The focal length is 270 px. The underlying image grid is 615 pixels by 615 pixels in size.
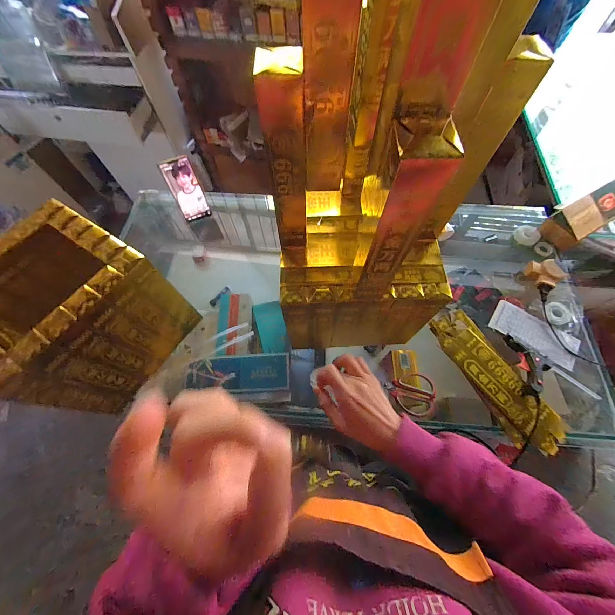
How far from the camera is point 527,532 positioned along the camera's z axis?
26.8cm

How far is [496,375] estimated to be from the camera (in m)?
0.541

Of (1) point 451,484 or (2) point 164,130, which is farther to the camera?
(2) point 164,130

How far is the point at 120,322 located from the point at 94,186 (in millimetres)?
1603

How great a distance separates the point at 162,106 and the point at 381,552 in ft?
5.522

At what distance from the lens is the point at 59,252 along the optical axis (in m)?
0.505

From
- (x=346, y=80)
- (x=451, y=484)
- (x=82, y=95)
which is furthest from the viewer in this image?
(x=82, y=95)

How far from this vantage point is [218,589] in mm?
202

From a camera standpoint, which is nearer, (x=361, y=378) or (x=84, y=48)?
(x=361, y=378)

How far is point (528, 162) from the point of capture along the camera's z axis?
951mm

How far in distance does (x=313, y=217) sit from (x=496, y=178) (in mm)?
1040

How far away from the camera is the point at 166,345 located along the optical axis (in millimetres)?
539

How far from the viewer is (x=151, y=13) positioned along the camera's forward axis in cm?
100.9

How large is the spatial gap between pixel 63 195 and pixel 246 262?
116.2 centimetres

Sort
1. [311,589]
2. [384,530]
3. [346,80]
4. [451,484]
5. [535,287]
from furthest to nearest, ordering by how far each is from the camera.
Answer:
[535,287]
[451,484]
[384,530]
[346,80]
[311,589]

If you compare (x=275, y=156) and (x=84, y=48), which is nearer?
(x=275, y=156)

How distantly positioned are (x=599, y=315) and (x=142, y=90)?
2109 mm

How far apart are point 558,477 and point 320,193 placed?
160.6 centimetres

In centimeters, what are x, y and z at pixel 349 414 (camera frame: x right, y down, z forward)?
(5.4, 13.6, 34.1)

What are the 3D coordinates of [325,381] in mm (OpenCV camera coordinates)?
(24, 99, 357)

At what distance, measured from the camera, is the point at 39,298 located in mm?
486

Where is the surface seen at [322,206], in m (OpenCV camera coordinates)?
(0.025, -0.174, 0.458)

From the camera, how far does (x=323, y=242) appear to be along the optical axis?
0.426 m
